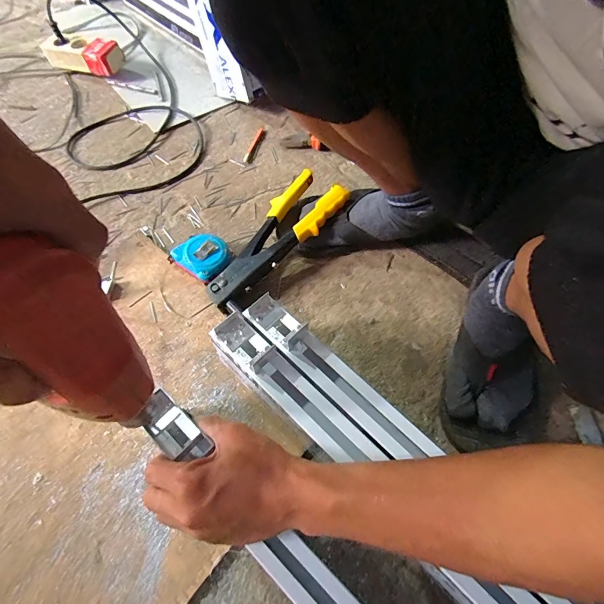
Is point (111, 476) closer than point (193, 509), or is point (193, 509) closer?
point (193, 509)

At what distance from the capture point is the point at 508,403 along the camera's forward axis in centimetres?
41.8

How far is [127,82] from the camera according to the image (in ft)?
2.357

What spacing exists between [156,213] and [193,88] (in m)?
0.321

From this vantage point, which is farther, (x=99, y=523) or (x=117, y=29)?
(x=117, y=29)

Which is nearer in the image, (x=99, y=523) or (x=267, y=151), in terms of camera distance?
(x=99, y=523)

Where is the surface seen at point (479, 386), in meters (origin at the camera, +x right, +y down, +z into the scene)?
(0.205, 0.098, 0.419)

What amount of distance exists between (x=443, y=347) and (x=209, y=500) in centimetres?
35.0

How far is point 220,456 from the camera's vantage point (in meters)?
0.281

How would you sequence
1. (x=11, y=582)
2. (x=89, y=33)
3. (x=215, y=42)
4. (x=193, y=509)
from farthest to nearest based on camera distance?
(x=89, y=33), (x=215, y=42), (x=11, y=582), (x=193, y=509)

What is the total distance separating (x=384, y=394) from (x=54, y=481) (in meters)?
0.379

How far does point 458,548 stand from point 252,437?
6.33 inches

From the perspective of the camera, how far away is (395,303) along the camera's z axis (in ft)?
1.691

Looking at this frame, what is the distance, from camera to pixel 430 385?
45.9cm

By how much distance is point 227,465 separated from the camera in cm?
27.2

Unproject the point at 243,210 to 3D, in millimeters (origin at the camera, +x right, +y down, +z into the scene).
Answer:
(-96, -149, 590)

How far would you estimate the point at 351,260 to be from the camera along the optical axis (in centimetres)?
54.8

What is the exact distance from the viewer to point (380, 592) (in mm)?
354

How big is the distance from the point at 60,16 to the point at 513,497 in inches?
47.76

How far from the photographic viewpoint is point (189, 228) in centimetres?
56.8

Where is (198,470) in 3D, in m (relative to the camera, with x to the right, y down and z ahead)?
(-0.077, 0.125, 0.268)

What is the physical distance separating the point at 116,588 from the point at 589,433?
0.534m

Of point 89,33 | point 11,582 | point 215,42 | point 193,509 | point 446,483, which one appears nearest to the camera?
point 446,483
